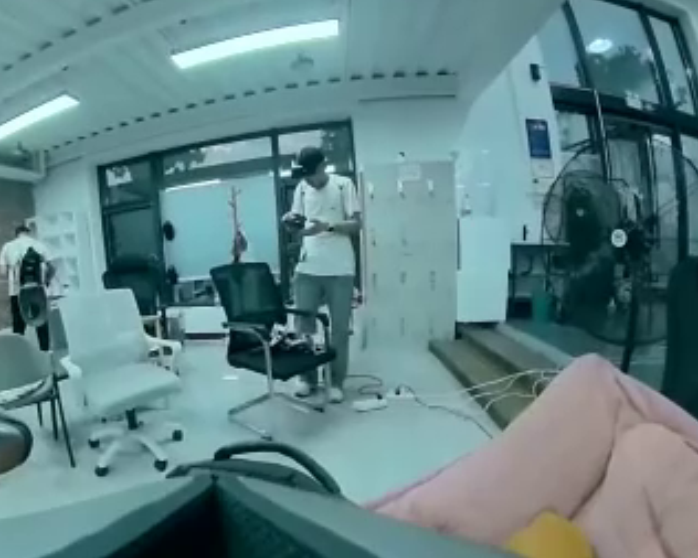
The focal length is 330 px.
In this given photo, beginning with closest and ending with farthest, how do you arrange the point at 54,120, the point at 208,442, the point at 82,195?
the point at 208,442, the point at 54,120, the point at 82,195

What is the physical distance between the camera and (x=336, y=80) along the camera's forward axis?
3.749 metres

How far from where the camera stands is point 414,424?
6.716ft

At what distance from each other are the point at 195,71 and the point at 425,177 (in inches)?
99.96

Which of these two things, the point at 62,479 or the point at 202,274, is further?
the point at 202,274

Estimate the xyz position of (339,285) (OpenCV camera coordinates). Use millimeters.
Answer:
(-62, 43, 2239)

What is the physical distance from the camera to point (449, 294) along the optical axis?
364.7 cm

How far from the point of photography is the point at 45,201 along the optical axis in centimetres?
352.4

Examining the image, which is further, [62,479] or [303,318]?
[303,318]

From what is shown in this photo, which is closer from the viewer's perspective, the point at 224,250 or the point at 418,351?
the point at 418,351

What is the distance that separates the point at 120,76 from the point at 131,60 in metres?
0.305

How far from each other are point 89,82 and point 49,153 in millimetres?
2162

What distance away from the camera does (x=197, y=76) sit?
2.979m

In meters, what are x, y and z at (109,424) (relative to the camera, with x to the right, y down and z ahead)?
(-1.418, 0.915, 1.562)

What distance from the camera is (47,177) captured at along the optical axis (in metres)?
3.493

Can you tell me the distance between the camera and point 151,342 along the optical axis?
67.97 inches

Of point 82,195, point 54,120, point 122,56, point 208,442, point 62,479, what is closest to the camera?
point 62,479

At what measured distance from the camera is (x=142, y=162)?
3.913m

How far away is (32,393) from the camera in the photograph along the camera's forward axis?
1074mm

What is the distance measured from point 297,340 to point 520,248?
3048mm

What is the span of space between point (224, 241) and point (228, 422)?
280.1 cm

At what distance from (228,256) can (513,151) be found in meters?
3.700

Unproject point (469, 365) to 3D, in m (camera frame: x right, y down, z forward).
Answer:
(1.022, 0.686, 2.860)
